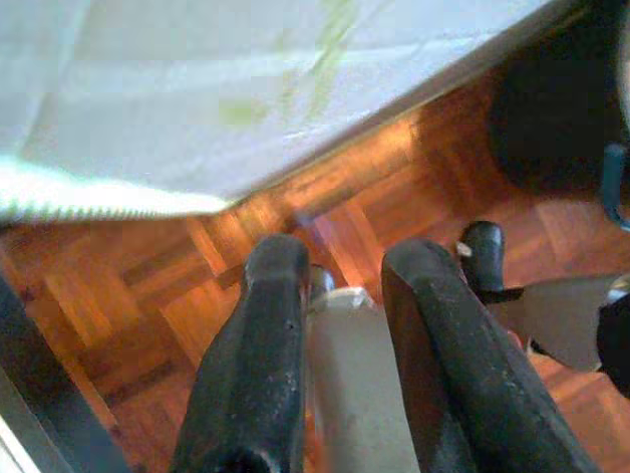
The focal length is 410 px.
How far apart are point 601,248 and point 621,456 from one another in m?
0.382

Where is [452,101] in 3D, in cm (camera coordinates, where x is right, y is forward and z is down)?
(22.6, 65.6, -22.0)

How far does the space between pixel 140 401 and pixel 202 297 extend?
0.207m

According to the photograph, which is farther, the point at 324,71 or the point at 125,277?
the point at 125,277

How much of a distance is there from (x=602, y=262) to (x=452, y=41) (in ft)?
1.905

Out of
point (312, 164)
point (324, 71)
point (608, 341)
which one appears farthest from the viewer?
point (312, 164)

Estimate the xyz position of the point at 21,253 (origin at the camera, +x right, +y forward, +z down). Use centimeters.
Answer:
(-48.4, 65.6, 2.8)

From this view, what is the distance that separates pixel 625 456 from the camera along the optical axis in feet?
2.341

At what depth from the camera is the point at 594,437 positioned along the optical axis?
71.3 cm

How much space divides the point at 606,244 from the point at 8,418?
964 millimetres

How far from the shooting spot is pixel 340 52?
0.685ft

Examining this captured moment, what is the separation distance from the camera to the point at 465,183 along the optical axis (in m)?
0.666

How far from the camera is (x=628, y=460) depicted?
71.5 centimetres

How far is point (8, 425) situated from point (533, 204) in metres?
0.860

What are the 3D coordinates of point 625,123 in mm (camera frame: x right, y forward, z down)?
(322, 409, -118)

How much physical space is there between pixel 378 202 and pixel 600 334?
380 millimetres

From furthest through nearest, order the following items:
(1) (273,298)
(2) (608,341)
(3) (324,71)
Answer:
(2) (608,341) → (3) (324,71) → (1) (273,298)

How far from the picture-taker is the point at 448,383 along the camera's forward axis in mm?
59

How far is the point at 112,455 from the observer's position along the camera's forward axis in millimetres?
662

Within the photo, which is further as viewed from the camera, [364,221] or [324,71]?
[364,221]

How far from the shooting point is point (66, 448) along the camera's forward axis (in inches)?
24.00

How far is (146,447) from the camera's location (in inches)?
26.75

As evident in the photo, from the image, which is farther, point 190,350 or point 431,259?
point 190,350
